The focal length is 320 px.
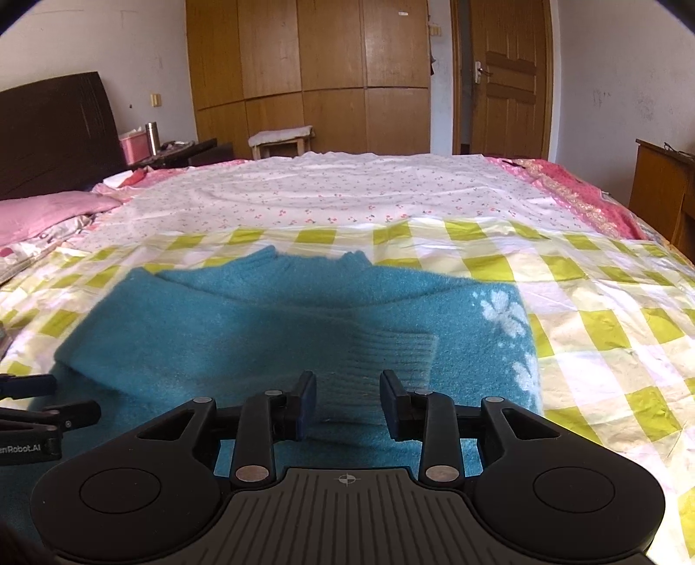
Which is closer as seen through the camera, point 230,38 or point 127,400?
point 127,400

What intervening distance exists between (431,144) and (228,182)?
2053 millimetres

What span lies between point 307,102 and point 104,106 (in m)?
1.289

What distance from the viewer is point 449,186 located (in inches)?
25.61

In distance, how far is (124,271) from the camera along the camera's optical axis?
1.348 feet

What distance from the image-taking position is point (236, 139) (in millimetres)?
2031

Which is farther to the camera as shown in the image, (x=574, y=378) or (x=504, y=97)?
(x=504, y=97)

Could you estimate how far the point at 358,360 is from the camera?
220 mm

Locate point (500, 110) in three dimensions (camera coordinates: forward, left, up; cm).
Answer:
(204.6, -121.3, 151.4)

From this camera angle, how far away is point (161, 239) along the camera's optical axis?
0.496 m

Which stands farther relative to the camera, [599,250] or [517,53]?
[517,53]

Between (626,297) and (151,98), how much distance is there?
230.8cm

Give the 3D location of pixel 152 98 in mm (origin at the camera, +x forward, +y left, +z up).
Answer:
(1453, 1215, 1255)

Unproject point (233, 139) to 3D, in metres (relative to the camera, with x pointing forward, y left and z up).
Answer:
(2.034, 0.825, 1.166)

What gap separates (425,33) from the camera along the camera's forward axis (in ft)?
4.956

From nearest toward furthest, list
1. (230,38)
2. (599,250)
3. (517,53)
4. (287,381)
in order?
1. (287,381)
2. (599,250)
3. (230,38)
4. (517,53)

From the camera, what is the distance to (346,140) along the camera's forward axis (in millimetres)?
1987

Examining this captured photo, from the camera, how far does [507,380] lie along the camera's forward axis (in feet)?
0.632

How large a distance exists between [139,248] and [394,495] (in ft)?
1.810

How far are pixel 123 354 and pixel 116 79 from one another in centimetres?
185.7

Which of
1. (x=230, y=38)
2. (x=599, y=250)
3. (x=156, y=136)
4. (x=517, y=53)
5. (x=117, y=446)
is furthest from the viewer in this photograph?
(x=517, y=53)

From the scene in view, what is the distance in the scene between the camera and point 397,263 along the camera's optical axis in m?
0.381

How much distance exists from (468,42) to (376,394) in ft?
9.321
